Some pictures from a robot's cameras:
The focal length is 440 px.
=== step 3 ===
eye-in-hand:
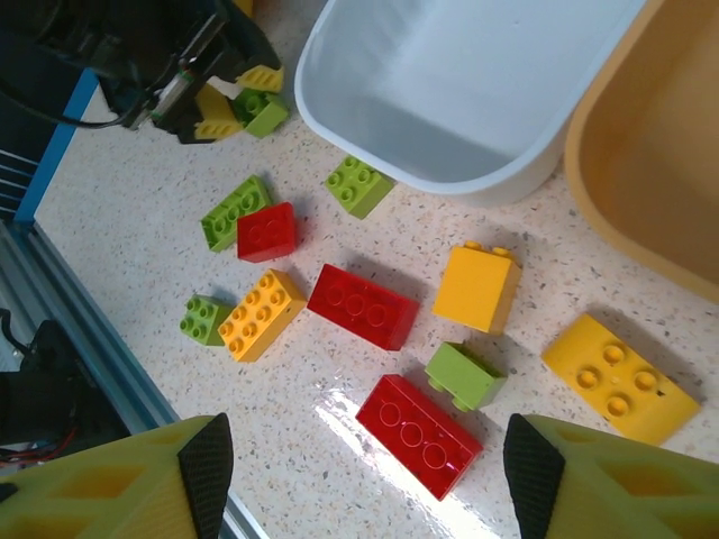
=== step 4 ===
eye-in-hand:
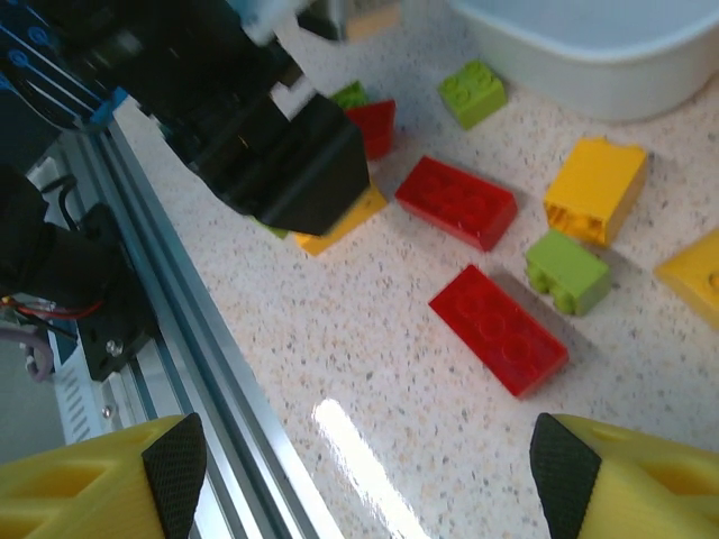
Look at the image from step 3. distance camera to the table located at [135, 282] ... 41.3 cm
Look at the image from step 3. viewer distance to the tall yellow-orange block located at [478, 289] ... 22.1 cm
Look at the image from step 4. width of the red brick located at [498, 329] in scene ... 3.1 cm
